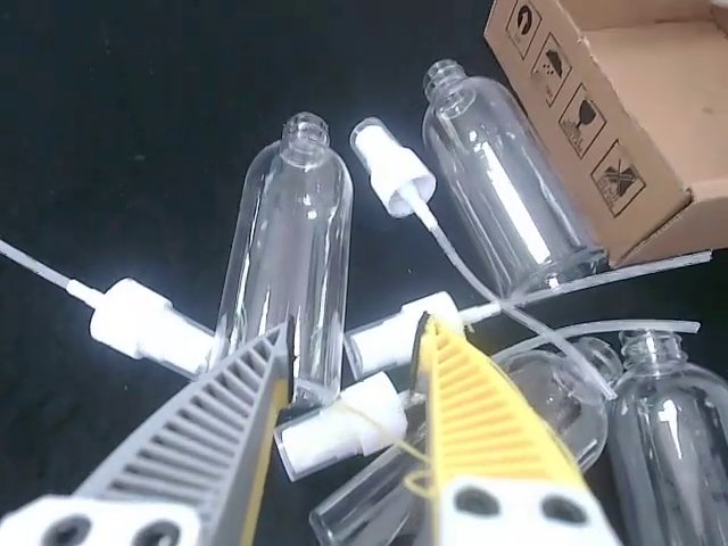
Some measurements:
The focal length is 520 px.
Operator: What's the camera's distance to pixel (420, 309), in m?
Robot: Approx. 0.197 metres.
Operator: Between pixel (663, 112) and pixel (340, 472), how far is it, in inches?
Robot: Approx. 10.2 inches.
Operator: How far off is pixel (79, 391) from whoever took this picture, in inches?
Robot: Approx. 7.3 inches.
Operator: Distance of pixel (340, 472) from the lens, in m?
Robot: Approx. 0.179 metres.
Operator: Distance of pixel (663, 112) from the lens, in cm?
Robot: Approx. 28.7 centimetres.
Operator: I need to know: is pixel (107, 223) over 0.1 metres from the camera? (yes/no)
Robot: Yes.
